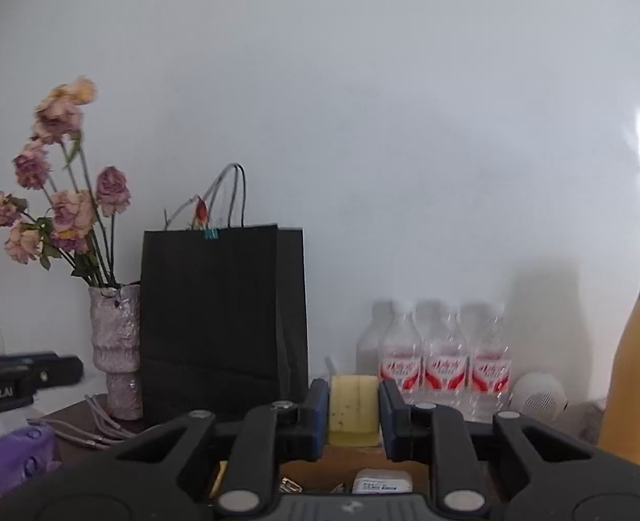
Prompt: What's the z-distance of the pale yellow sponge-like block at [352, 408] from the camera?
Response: ~12.1 centimeters

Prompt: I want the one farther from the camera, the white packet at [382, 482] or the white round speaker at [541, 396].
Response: the white round speaker

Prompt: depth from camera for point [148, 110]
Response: ~70.2 centimeters

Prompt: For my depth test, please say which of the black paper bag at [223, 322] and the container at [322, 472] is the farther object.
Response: the black paper bag

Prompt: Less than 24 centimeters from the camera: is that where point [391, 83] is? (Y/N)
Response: N

